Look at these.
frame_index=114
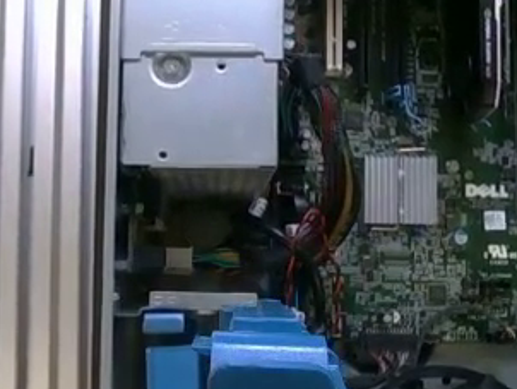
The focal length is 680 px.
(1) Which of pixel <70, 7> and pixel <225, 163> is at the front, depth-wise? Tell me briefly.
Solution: Of pixel <70, 7> and pixel <225, 163>, nearest the camera position is pixel <225, 163>.
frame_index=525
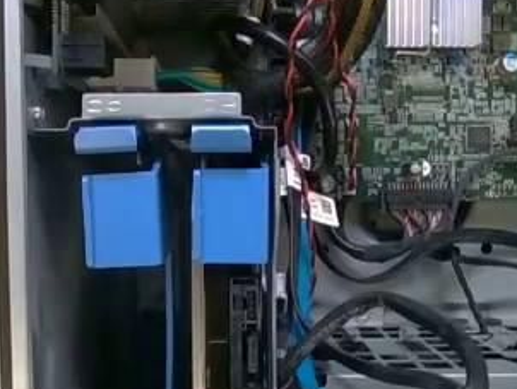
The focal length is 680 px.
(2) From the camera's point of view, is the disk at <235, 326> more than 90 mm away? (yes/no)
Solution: yes
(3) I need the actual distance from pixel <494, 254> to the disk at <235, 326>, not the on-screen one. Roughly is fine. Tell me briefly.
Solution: Pixel <494, 254> and the disk at <235, 326> are 193 mm apart.
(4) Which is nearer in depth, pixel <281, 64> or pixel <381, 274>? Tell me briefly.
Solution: Of pixel <281, 64> and pixel <381, 274>, the one in front from the camera's view is pixel <281, 64>.
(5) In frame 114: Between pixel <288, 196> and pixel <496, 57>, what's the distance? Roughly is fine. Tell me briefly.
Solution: Pixel <288, 196> and pixel <496, 57> sit about 134 mm from each other.
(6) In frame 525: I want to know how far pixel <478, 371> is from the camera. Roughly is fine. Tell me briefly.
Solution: The distance between the lens and pixel <478, 371> is 251 mm.
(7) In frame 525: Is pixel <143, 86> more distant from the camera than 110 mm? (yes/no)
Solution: yes
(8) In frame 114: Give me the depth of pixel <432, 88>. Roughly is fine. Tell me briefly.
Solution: Relative to the camera, pixel <432, 88> sits at a depth of 428 mm.
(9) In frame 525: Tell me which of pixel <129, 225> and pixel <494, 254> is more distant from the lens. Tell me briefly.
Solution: From the camera's viewpoint, the farther of pixel <129, 225> and pixel <494, 254> is pixel <494, 254>.
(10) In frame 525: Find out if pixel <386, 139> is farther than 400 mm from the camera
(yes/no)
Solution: no
